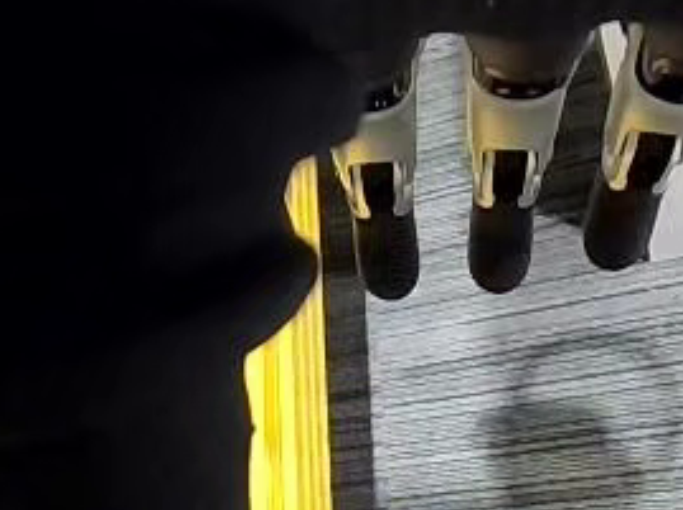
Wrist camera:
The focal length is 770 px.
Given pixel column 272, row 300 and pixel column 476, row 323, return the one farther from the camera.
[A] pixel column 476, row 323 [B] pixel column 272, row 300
A
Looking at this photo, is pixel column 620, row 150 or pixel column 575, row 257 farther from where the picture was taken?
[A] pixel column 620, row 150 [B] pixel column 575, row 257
B
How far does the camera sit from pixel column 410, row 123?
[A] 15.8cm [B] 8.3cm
A
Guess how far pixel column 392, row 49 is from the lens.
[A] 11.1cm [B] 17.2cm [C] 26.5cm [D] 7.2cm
D
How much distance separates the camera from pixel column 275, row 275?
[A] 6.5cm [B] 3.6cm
A
